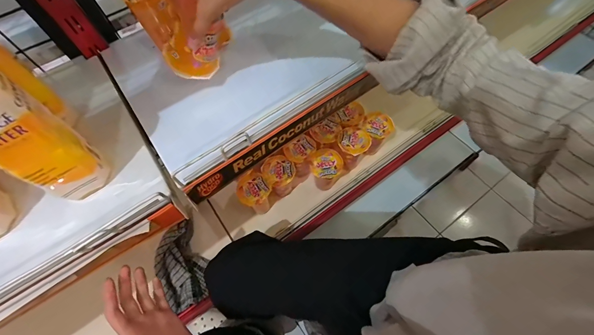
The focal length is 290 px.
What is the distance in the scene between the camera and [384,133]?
2.124 ft

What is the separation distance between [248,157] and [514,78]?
0.287 m

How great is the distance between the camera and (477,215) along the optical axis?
1028 mm

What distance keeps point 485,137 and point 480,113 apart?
0.023 metres

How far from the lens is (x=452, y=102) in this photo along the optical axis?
30.3 cm

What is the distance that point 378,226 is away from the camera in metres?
0.979

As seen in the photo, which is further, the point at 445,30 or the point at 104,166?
the point at 104,166

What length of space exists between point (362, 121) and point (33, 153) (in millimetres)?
576

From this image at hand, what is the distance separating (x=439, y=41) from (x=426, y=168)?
79.6 cm

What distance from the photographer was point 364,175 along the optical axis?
70.4cm

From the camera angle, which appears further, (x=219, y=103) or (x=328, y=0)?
(x=219, y=103)

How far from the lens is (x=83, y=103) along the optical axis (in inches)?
16.14

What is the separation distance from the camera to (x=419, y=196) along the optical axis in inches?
39.50

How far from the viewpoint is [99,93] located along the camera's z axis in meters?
0.420

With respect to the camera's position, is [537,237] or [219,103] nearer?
[537,237]

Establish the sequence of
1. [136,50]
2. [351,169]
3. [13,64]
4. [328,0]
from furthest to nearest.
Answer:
[351,169] > [136,50] > [13,64] > [328,0]

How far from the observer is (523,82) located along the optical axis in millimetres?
238

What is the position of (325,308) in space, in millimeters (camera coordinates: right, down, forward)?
(48, 236, 480)

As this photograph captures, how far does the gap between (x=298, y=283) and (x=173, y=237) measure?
0.285 meters

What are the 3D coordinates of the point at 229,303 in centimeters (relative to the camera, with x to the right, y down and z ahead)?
(-11.3, 22.7, 47.9)

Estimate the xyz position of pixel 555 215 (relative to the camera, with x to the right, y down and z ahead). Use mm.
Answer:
(165, 30, 183)

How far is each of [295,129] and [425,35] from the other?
0.616 ft

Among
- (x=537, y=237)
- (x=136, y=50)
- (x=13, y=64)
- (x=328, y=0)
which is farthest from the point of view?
(x=136, y=50)
